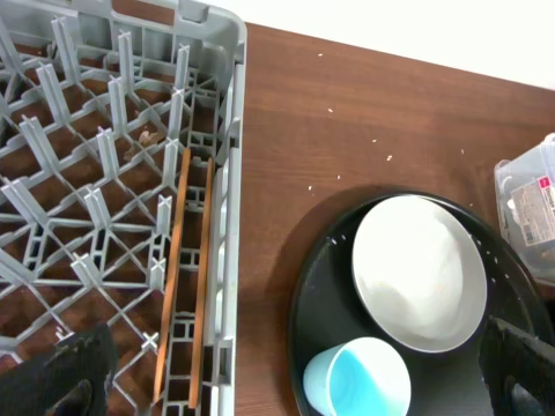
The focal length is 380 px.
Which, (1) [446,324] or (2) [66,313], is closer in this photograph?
(2) [66,313]

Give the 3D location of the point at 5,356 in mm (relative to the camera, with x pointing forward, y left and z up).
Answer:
(304, 212, -116)

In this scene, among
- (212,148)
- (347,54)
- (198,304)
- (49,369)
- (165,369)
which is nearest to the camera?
(49,369)

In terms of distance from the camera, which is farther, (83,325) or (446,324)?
(446,324)

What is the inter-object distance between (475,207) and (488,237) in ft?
0.203

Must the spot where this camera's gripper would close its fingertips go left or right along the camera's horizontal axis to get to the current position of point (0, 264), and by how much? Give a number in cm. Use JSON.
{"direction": "left", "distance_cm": 20.2}

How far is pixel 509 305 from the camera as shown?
476 mm

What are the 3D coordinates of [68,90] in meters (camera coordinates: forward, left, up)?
(0.407, 0.219, 0.124)

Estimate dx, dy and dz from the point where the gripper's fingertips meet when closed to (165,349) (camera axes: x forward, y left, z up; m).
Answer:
(0.236, 0.101, -0.089)

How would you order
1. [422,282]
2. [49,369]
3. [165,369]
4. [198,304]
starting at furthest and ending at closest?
[422,282]
[198,304]
[165,369]
[49,369]

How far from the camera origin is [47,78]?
32.8 centimetres

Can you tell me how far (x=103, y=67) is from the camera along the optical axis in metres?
0.426

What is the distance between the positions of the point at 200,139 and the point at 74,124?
125 millimetres

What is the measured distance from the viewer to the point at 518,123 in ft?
2.107

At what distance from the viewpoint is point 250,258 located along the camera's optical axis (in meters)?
0.406

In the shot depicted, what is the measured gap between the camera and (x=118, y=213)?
36.6 centimetres

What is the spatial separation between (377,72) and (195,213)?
0.375m

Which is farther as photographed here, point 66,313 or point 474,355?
point 474,355

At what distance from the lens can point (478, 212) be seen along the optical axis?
53.0cm

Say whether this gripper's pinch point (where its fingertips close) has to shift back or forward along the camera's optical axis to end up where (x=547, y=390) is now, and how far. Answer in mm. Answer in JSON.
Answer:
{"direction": "back", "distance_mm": 27}

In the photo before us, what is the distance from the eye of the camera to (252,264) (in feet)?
1.324

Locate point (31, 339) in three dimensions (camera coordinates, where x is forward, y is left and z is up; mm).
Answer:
(316, 200, -107)

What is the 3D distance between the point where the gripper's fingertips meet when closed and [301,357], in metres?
0.305

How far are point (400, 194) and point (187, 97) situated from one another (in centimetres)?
28.4

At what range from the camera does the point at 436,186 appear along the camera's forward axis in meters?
0.525

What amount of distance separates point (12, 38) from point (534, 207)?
652mm

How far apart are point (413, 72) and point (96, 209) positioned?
0.523 meters
